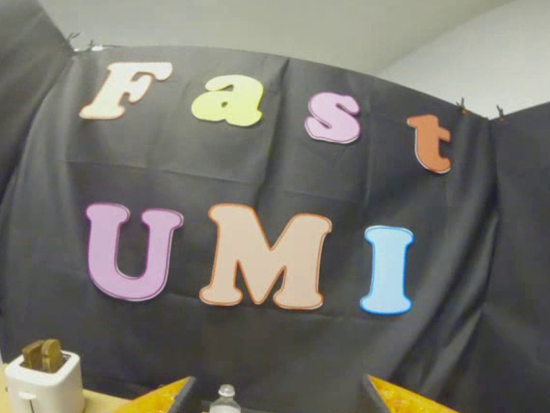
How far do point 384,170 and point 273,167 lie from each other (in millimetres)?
399

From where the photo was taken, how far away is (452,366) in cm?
81.3

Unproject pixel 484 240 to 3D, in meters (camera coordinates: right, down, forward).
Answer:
(0.806, 0.116, 1.019)

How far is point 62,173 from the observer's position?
91.8cm

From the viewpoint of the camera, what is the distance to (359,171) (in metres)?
1.070

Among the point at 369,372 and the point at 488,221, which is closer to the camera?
the point at 369,372

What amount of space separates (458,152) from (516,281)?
649 millimetres

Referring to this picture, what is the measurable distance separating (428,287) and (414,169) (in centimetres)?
49.9

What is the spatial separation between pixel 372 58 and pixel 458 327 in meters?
2.929

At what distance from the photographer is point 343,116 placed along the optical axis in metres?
1.146

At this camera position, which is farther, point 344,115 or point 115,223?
point 344,115

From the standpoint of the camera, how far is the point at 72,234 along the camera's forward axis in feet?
2.819

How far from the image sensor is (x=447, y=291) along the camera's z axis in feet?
3.013

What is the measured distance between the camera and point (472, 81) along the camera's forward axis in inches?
62.04

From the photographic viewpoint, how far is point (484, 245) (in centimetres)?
101.0

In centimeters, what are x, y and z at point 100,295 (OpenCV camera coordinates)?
(-53.1, 28.5, 81.4)

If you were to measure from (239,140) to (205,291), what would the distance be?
57.1cm

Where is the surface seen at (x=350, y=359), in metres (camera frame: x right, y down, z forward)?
(0.228, 0.519, 0.825)

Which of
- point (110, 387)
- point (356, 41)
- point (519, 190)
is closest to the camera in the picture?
point (110, 387)

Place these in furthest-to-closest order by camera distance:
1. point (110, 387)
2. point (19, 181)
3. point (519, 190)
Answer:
point (519, 190) > point (19, 181) > point (110, 387)

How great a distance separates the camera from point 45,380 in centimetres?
38.1

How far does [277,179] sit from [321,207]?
0.172m
